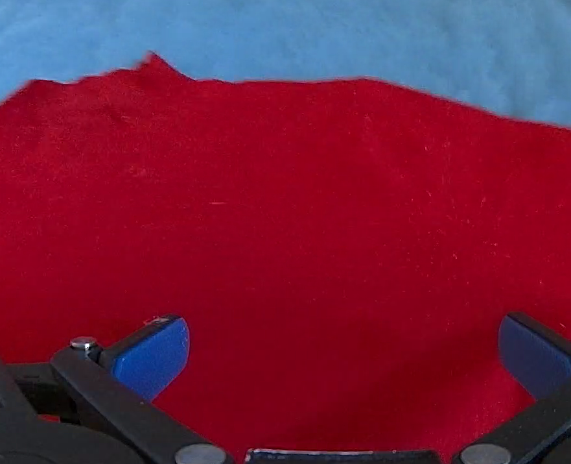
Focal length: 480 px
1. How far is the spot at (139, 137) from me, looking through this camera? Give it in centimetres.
23.5 cm
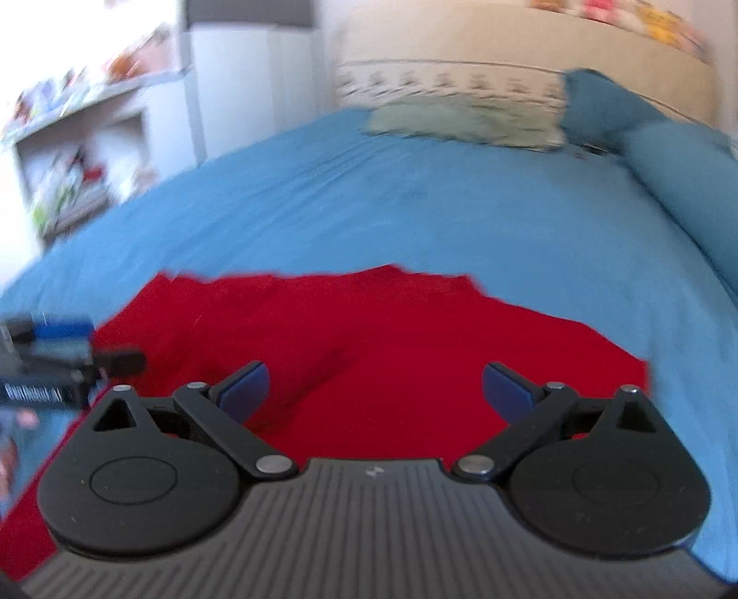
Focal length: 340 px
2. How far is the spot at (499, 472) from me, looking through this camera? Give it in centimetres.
5.6 cm
